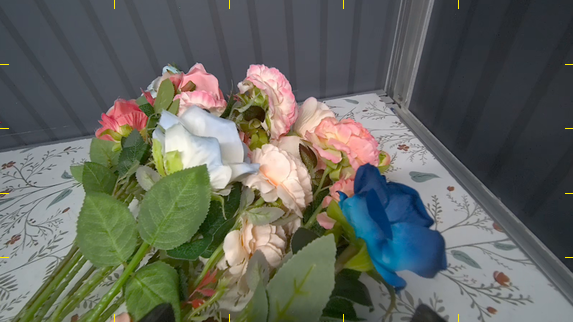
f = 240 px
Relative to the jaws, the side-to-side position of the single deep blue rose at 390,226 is 5.4 cm right.
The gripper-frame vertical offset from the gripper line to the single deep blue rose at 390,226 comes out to 0.8 cm up.
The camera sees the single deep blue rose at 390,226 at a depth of 13.0 cm.
